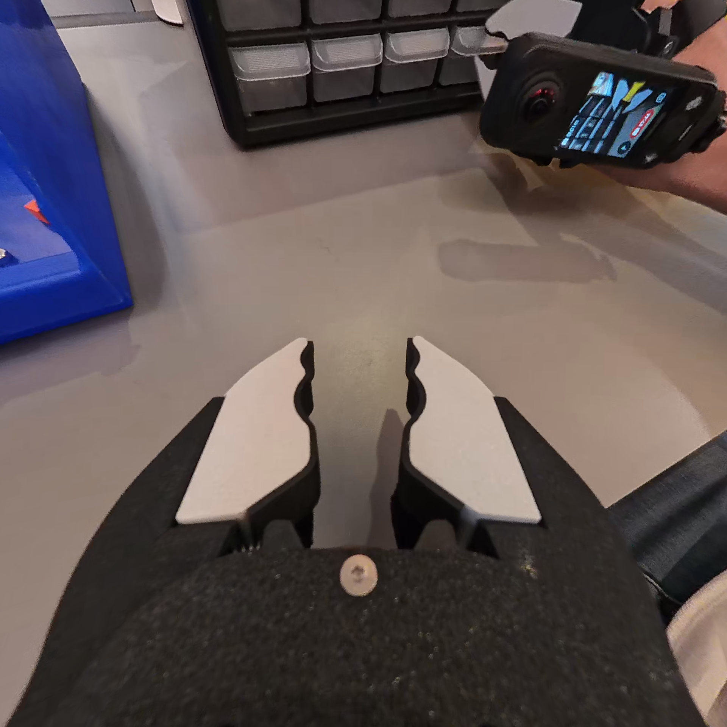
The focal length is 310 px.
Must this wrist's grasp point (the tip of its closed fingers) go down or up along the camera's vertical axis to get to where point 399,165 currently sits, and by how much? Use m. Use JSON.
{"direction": "up", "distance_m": 0.161}

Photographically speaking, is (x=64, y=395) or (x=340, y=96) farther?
(x=340, y=96)

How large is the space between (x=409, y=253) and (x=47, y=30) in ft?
0.964

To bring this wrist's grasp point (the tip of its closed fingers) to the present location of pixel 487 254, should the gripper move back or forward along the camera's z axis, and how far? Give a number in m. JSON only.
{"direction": "forward", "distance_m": 0.087}

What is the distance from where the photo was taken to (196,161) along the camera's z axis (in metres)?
0.244

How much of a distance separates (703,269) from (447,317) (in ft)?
0.731

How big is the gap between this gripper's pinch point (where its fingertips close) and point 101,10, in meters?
0.494

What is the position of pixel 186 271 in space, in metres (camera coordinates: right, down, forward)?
(-0.117, -0.061, 0.201)

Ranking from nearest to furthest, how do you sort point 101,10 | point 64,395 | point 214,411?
point 214,411 < point 64,395 < point 101,10

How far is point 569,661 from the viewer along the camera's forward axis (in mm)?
41

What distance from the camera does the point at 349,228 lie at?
0.229 metres

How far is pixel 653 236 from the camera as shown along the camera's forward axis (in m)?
0.254

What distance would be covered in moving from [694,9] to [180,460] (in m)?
0.324

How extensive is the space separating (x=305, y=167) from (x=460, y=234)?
139 millimetres

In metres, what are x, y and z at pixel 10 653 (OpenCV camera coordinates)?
(-0.139, 0.115, 0.121)

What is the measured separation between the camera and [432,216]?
24.2 centimetres

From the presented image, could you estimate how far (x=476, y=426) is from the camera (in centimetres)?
8.2

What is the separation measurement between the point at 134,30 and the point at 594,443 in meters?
0.556

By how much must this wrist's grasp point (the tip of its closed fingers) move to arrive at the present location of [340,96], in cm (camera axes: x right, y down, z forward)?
(-1.8, -21.5, 11.4)

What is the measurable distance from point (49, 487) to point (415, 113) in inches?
14.90

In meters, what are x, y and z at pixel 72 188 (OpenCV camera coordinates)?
(-0.142, -0.086, 0.149)

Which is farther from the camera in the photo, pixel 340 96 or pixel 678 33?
pixel 340 96

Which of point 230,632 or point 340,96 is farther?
point 340,96

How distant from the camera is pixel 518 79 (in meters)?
0.143

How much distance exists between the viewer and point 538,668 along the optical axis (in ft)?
0.132

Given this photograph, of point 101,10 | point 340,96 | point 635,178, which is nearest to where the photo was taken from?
point 635,178

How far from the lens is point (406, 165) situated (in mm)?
264
